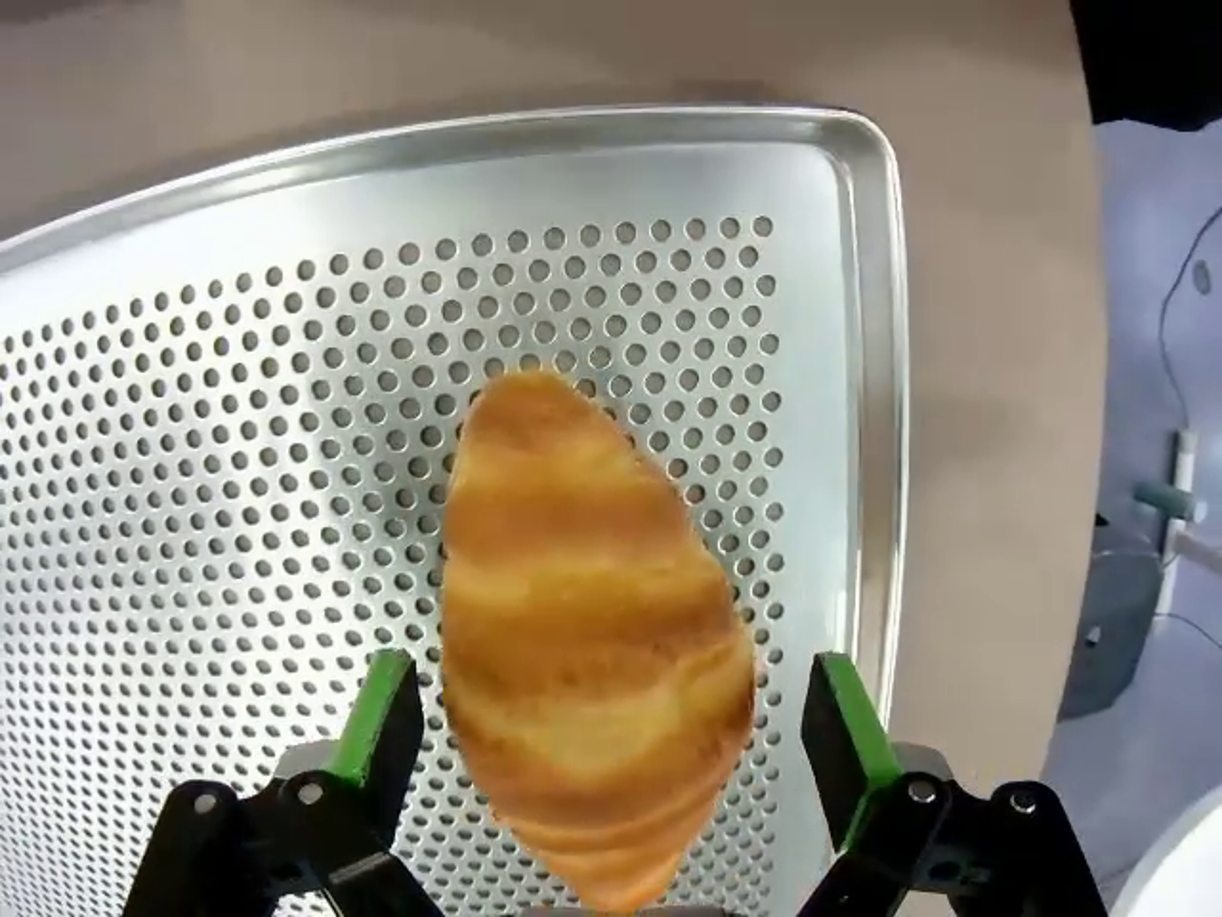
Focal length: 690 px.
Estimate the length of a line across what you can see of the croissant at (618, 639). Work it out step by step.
Physical size ≈ 6.2 cm
Opposite edges: (443, 639), (751, 639)
Apparent size = 751 - 443 = 308 px
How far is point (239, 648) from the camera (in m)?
0.165
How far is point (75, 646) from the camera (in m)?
0.159
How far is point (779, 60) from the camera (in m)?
0.146
